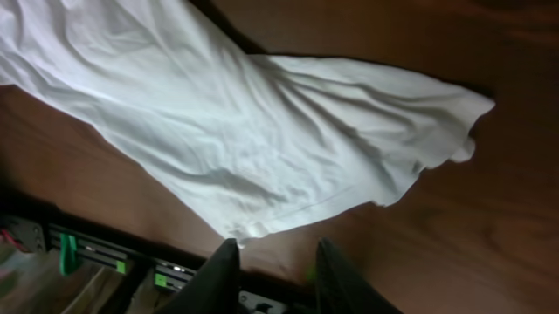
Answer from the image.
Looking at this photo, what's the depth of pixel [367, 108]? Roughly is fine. I'd estimate 29 cm.
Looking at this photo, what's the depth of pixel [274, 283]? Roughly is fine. I'd estimate 42 cm.
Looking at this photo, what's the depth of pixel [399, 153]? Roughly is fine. I'd estimate 30 cm.
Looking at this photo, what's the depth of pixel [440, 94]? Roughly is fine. I'd estimate 27 cm.
